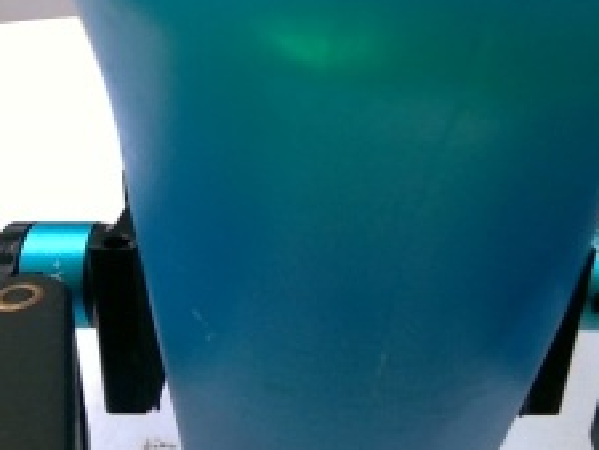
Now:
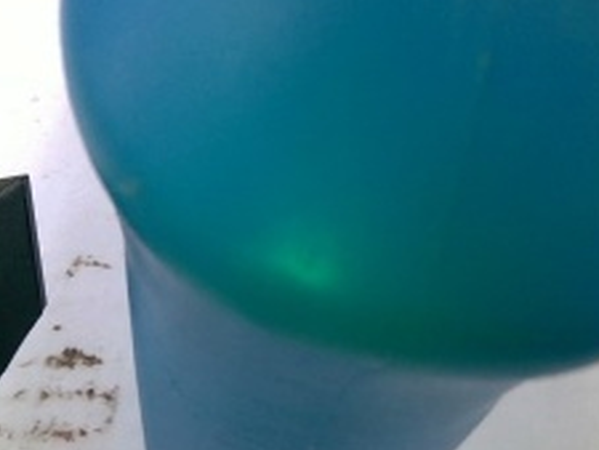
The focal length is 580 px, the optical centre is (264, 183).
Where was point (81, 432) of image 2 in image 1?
out of view
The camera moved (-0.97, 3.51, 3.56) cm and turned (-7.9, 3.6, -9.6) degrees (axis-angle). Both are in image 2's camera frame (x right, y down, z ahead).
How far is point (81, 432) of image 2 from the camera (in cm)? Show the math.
Match in image 1: out of view, so can't triangulate
Depth by eye ≈ 16.7 cm
